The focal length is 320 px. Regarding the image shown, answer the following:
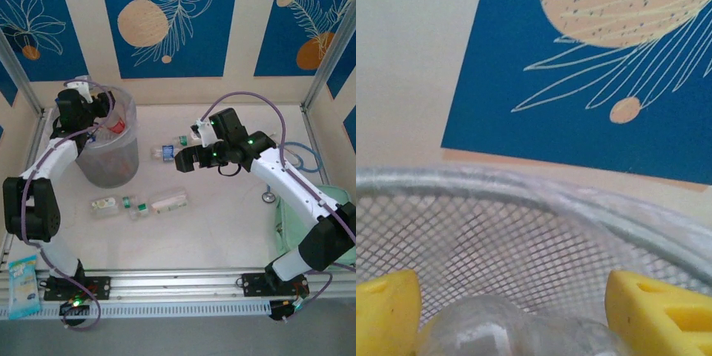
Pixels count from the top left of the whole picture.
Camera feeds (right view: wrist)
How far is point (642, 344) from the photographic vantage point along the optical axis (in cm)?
7.3

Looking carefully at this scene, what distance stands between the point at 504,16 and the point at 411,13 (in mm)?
74

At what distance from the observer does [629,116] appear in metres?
0.376

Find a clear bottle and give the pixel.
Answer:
[491,334]

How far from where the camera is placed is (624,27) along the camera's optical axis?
0.296 m

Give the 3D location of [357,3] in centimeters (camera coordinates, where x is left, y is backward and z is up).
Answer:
(13.1, -22.5, 12.9)

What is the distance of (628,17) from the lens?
290 mm

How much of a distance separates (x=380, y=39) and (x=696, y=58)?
0.306 m

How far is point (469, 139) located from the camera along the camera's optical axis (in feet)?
1.116

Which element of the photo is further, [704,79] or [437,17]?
[704,79]

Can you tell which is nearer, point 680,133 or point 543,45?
point 543,45

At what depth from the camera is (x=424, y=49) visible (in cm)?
26.2

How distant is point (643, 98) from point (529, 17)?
162 millimetres

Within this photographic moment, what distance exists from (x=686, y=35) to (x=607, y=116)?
10.7 cm

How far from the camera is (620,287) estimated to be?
85mm

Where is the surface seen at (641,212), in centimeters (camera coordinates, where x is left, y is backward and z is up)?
(-16.5, -51.5, -5.3)

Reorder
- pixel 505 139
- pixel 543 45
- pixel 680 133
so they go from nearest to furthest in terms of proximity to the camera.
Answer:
pixel 543 45
pixel 505 139
pixel 680 133

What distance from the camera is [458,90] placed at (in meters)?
0.296
